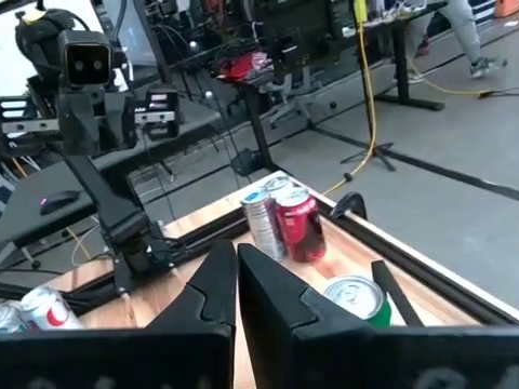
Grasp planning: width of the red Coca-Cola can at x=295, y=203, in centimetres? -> Around 6.4 cm.
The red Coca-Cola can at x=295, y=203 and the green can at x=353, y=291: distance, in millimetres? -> Around 250 mm.
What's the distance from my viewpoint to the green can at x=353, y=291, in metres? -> Around 0.313 m.
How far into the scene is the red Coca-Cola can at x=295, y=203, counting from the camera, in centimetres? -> Around 55.2 cm.
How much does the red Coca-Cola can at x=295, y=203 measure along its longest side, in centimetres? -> Around 12.9 cm.
